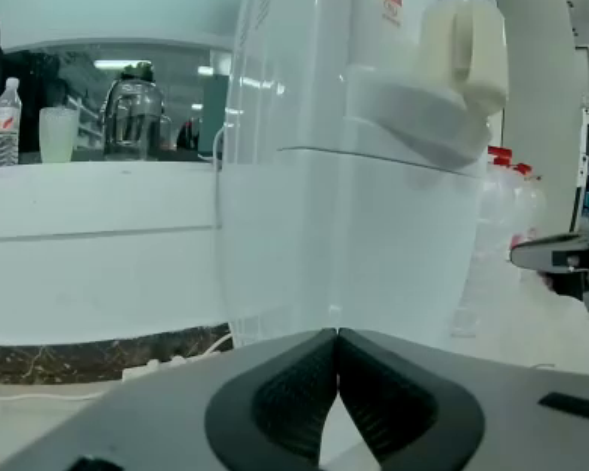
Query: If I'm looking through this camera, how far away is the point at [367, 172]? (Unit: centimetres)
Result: 13.9 cm
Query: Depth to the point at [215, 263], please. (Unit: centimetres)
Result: 40.2 cm
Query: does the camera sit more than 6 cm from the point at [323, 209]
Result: Yes
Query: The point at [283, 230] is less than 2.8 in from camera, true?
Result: No
